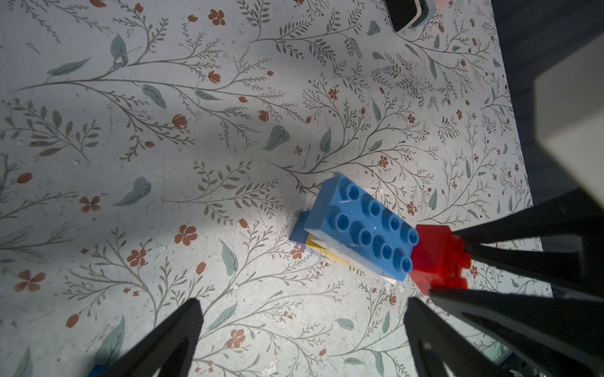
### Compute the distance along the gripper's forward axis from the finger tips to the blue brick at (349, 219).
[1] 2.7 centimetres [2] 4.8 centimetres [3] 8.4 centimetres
1

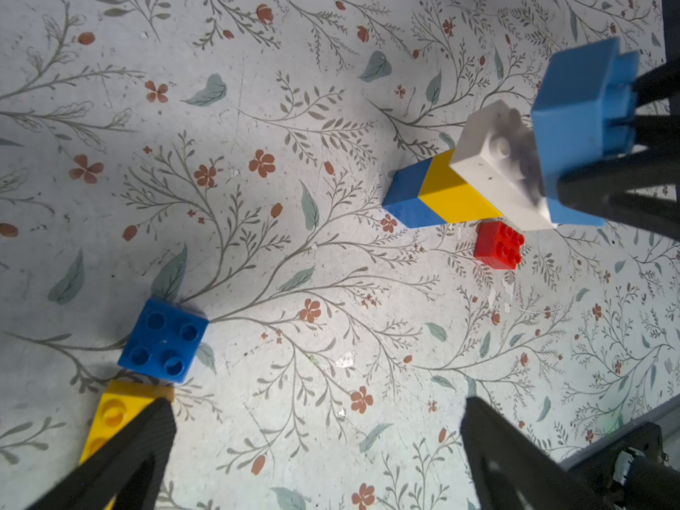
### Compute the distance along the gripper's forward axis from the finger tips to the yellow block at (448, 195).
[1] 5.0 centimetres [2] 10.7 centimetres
2

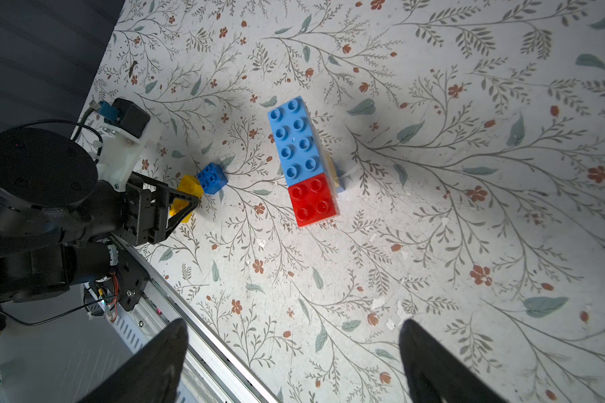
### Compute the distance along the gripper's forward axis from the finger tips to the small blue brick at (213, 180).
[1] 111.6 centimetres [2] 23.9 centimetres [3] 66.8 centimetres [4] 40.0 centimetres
2

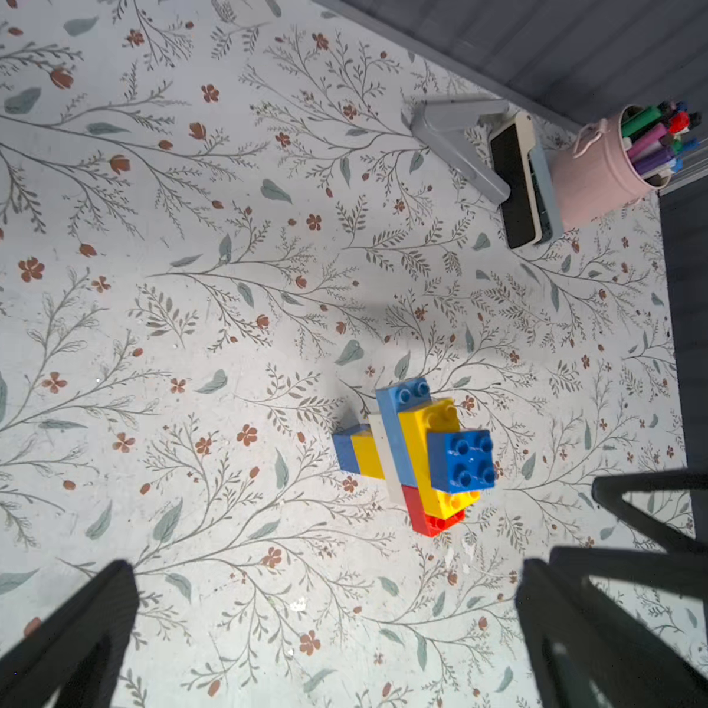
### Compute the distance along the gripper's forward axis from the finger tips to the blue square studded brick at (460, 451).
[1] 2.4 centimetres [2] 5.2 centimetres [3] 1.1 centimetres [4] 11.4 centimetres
4

